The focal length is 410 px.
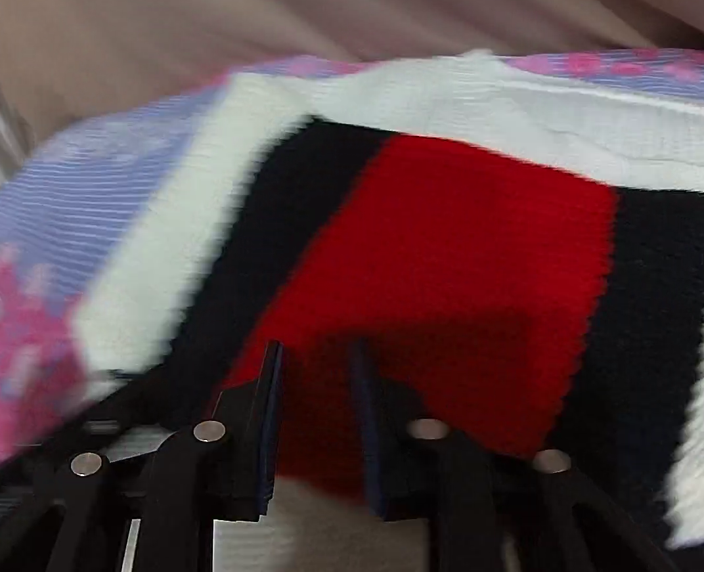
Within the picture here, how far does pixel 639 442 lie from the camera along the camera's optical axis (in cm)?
8.8

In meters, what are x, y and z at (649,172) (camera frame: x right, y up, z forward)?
(0.128, 0.044, 0.133)

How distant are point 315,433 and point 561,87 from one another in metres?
0.201

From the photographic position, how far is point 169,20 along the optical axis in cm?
30.4

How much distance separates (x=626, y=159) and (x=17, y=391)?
1.135 ft

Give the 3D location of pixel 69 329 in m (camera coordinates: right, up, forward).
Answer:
(-0.160, -0.028, 0.190)

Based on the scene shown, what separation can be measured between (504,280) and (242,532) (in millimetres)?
117

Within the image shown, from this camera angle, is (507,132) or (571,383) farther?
(507,132)

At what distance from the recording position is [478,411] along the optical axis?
0.353 ft

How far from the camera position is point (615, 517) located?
53mm

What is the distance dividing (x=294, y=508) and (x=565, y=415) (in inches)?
3.31

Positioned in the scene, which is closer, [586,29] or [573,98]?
[573,98]

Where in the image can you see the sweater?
[447,258]

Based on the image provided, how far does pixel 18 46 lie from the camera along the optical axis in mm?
283

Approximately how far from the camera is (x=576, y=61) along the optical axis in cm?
22.5

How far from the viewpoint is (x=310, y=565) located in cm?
10.0

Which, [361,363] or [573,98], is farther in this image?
[573,98]

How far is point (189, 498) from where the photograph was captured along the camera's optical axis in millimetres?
58
